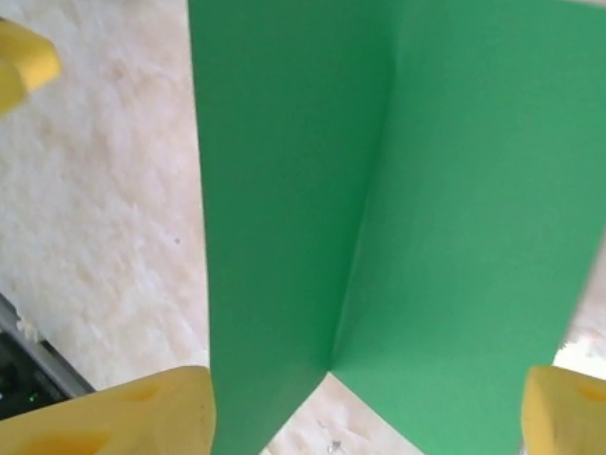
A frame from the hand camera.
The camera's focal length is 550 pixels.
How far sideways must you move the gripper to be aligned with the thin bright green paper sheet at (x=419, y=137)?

right: 2.1cm

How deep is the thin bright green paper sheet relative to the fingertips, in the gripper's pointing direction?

13.7cm

